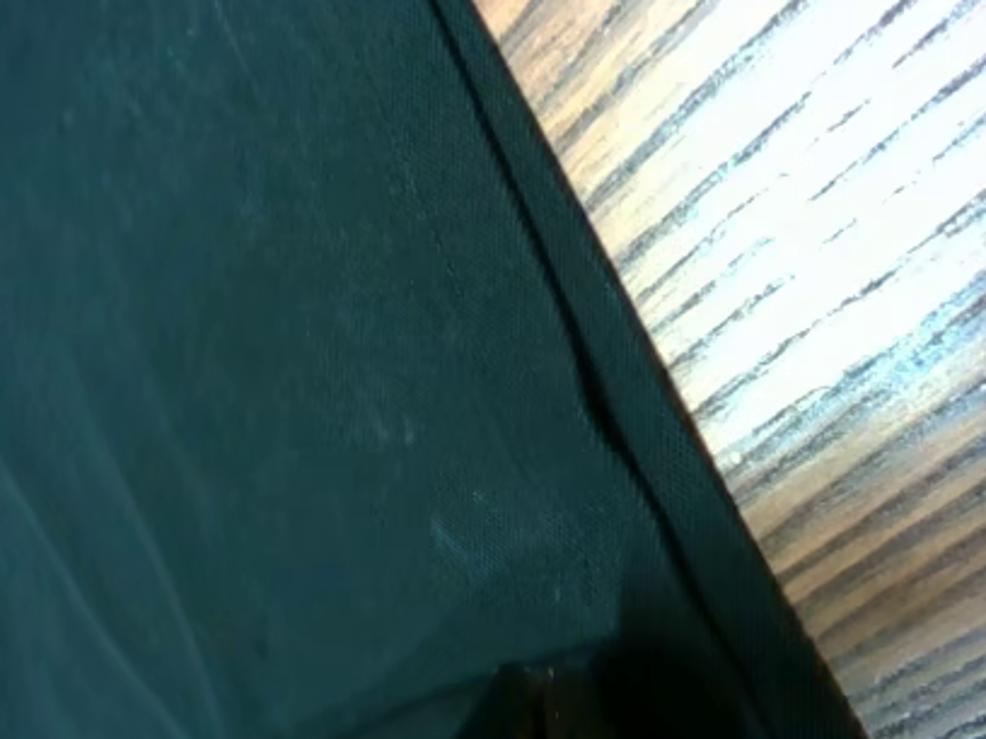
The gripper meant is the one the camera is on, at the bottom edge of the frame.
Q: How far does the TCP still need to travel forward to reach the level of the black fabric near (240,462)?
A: Around 0.069 m.
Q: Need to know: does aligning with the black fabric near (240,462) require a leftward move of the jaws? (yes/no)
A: Yes.
